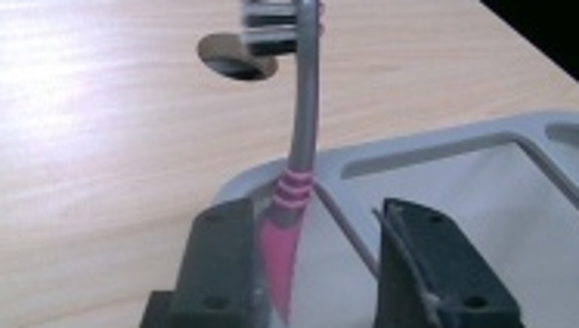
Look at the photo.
does point (x=373, y=162) sit further than 0.3 meters away from the lens
a: Yes b: No
b
I'm checking: point (x=131, y=38) further than 0.9 meters from the camera?
a: No b: Yes
a
I'm checking: point (x=561, y=97) further than 0.7 meters from the camera?
a: Yes b: No
b
I need to know which is nearer the camera, point (x=274, y=78) or point (x=82, y=162).
a: point (x=274, y=78) b: point (x=82, y=162)
b
Please report the distance between the lens and point (x=484, y=202).
a: 0.406 meters b: 0.722 meters c: 0.228 meters
c
How far from the camera would you say point (x=518, y=255) is?
a: 0.237 meters b: 0.412 meters c: 0.716 meters d: 0.137 meters
a
